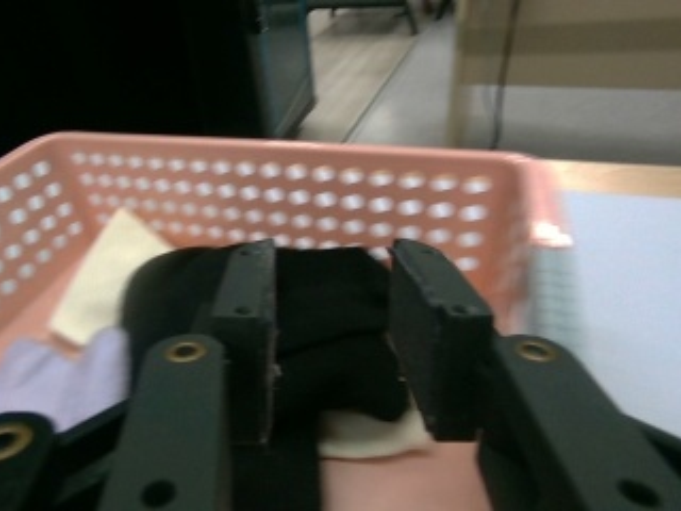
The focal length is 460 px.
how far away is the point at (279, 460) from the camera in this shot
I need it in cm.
Somewhere near 17.2cm.
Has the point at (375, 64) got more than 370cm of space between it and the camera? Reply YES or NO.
NO
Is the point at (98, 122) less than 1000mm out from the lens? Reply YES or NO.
NO
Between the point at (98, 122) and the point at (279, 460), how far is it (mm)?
They're about 1369mm apart.
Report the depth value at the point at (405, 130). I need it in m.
Close to 1.852m.
